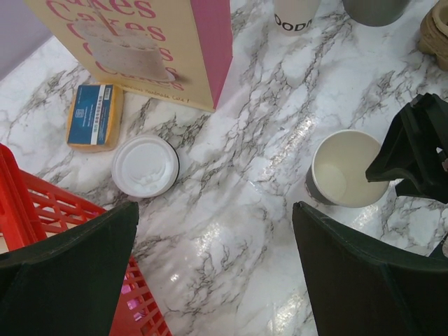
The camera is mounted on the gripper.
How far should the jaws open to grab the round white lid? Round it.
Around 10 cm, I'd say.
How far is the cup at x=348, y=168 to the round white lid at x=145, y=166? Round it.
I'd say 29 cm.
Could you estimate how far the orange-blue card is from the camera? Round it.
That's 43 cm.
